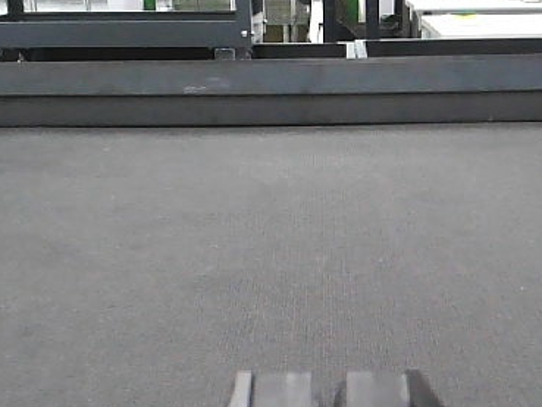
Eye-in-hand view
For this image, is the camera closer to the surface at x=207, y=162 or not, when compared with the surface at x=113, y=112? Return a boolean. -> true
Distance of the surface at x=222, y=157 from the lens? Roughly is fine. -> 814 mm
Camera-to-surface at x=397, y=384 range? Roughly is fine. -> 106 mm
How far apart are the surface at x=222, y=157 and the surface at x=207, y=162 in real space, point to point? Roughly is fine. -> 19 mm
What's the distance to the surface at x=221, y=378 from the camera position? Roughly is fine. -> 402 mm
